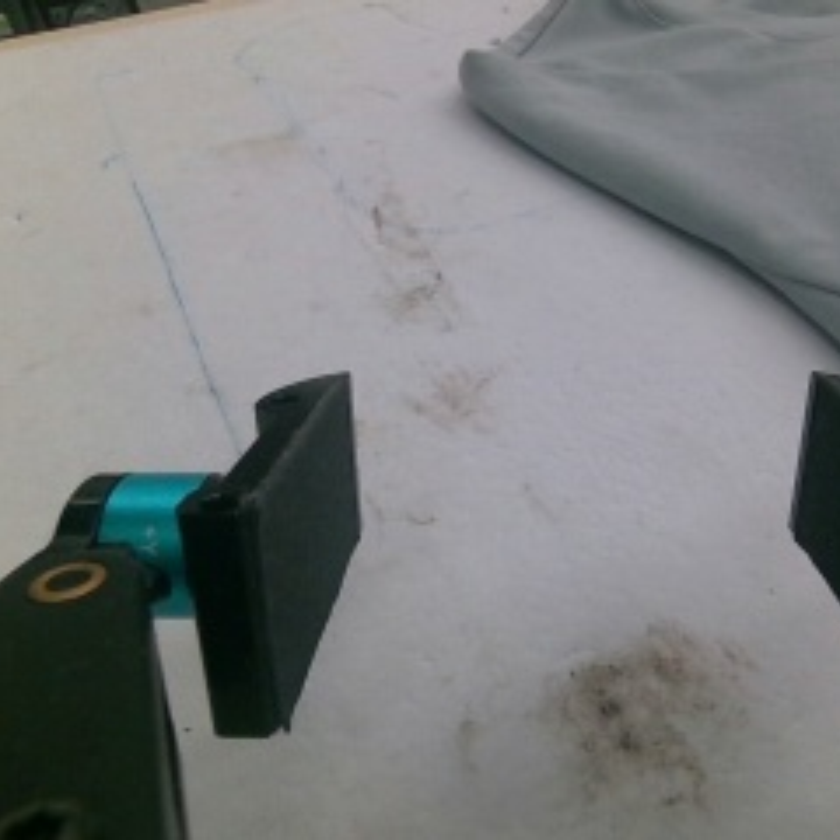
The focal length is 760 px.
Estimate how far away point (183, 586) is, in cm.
7.6
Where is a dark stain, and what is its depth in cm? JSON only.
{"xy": [642, 708], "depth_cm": 11.8}
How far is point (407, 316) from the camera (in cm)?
18.3
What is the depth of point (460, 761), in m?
0.113
